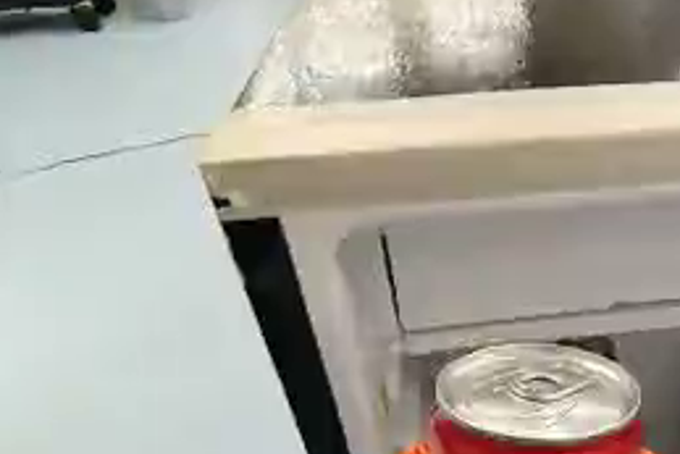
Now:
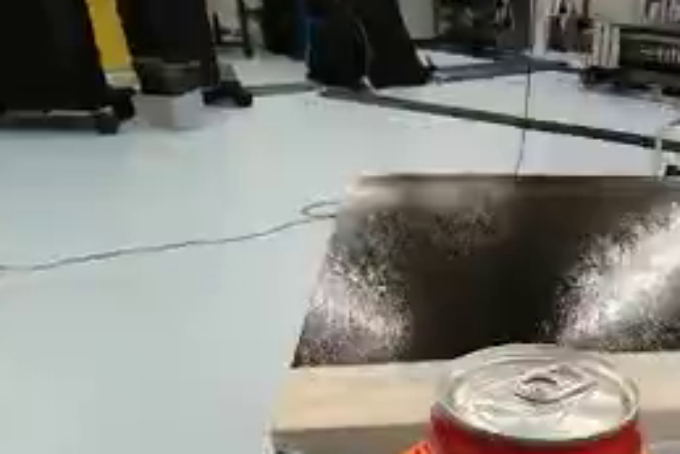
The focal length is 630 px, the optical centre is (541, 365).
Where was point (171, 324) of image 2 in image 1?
[176, 218]
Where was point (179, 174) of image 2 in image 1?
[169, 67]
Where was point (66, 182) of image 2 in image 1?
[54, 83]
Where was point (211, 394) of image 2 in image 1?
[223, 285]
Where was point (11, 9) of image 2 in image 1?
out of view
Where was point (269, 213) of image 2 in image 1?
hidden
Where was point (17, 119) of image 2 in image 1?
out of view
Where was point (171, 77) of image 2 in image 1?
out of view
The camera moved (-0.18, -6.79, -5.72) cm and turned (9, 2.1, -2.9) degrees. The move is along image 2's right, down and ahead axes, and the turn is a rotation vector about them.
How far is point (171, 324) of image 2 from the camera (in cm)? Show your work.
Same point in image 1: (176, 218)
Lens distortion: small
Without the rotation = (176, 218) rotated by (-9, -2.1, 2.9) degrees = (160, 299)
Disparity in y = 299 - 324 = -25 px
Pixels from centre = 299 - 365 = -66 px
Depth = (focal length * move down - pixels from centre * move ahead) / disparity = (630 * (-6.79) - (-66) * (-5.72)) / (-25) = (-4277.7 - 377.52) / (-25) = -4655.22 / (-25) = 186.2 cm
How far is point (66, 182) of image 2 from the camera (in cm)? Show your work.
Same point in image 1: (54, 83)
Lens distortion: too large to triangulate
Depth: about 289.5 cm
